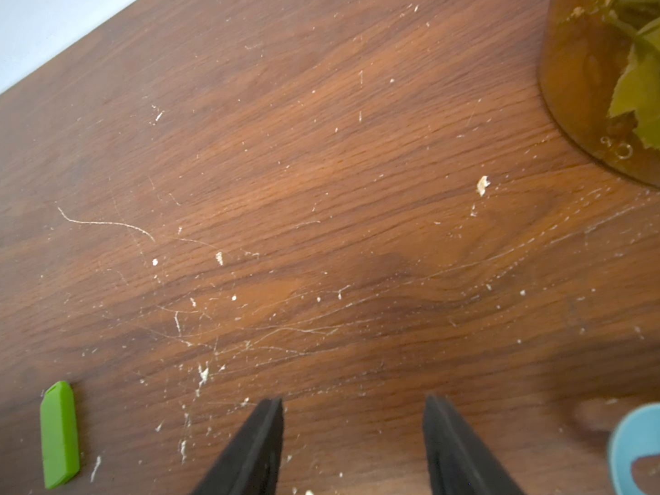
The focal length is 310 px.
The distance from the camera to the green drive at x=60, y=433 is 20 cm.
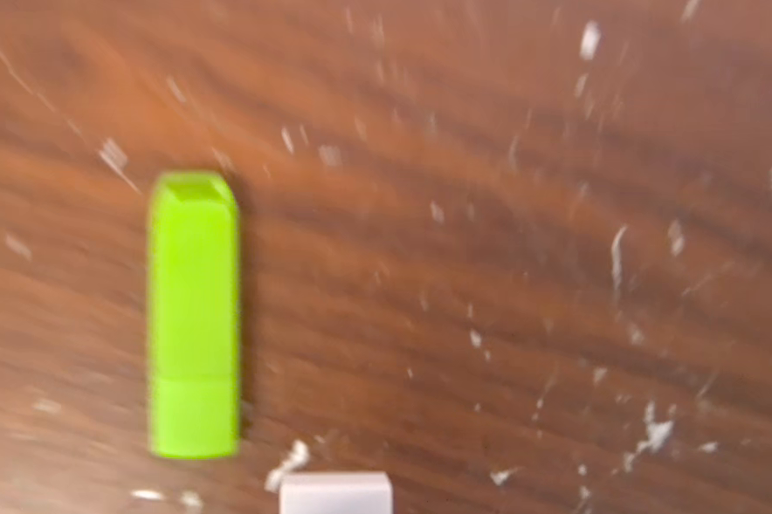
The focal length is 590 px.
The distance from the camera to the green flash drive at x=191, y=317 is 13 cm.
